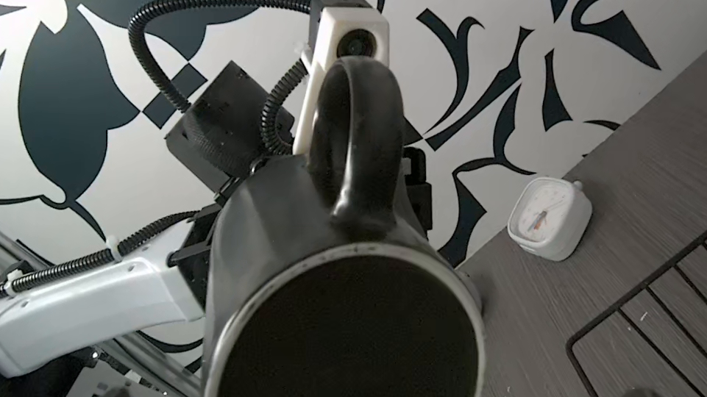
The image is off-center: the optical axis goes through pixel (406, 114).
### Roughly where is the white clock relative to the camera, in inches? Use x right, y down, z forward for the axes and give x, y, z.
(8.4, 3.8, 24.3)

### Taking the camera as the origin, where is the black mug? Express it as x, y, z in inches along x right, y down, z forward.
(-0.4, 2.0, 5.2)

